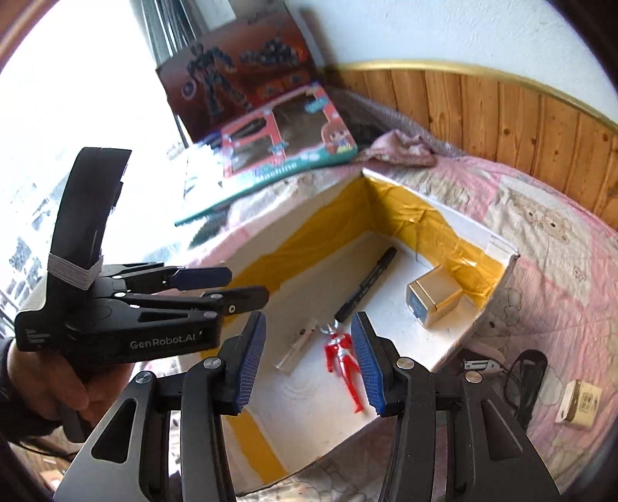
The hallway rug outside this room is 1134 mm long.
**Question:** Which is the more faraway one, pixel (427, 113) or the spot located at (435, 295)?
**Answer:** Pixel (427, 113).

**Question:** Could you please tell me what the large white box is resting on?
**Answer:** The large white box is resting on a pink patterned bed cover.

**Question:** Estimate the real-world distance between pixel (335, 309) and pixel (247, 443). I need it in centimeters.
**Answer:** ~20.1 centimeters.

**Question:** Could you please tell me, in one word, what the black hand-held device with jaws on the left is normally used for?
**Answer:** Gripping

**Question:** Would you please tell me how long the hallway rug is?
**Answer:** The hallway rug is 1134 mm long.

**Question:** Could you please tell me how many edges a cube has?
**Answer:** A cube has twelve edges.

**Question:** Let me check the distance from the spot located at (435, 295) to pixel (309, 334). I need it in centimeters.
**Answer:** ~16.1 centimeters.

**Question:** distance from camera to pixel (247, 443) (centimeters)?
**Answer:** ~17.1 centimeters.

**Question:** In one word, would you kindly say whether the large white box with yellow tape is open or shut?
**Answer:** Open

